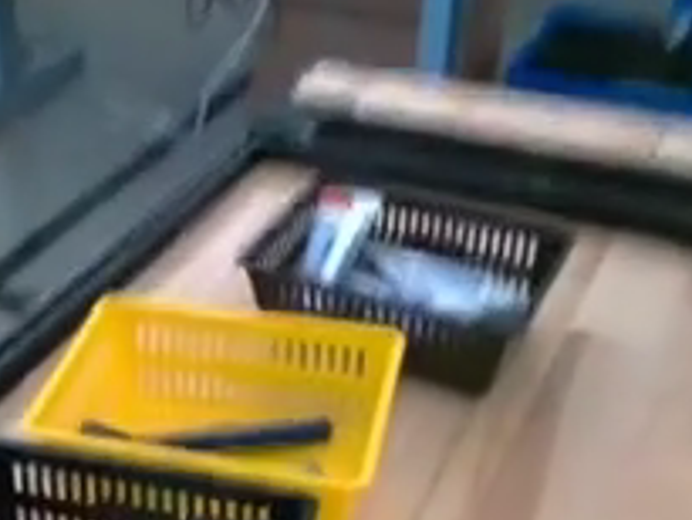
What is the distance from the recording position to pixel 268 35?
8.724 feet

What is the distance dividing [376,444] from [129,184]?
2238mm

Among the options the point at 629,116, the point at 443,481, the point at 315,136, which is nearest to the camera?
the point at 443,481

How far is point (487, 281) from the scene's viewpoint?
25.06 inches

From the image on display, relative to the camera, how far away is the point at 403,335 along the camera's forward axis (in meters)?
0.526

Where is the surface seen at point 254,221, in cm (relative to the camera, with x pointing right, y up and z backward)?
(-6.2, 2.5, -73.5)

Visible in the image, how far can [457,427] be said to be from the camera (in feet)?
1.853

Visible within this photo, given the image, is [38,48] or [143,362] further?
[38,48]

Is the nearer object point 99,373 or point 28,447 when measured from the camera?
point 28,447

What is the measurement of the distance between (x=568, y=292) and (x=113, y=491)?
0.329 metres

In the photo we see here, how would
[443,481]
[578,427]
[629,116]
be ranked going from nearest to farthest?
1. [443,481]
2. [578,427]
3. [629,116]

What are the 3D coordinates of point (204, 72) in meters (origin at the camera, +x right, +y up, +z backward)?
(-0.412, 0.529, -3.166)

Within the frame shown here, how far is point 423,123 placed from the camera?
838 mm

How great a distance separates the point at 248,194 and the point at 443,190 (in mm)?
131

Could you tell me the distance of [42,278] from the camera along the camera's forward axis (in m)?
2.278

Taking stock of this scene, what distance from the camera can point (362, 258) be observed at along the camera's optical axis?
0.658m

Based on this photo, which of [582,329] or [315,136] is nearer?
[582,329]

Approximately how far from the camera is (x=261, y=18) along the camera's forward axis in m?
2.336

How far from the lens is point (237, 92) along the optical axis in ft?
9.020

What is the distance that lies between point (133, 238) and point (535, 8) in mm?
2587

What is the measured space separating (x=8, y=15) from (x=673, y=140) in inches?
95.73

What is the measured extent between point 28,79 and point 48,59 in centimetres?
21.6

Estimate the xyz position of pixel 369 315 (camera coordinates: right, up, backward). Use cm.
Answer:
(1.0, -2.9, -57.4)
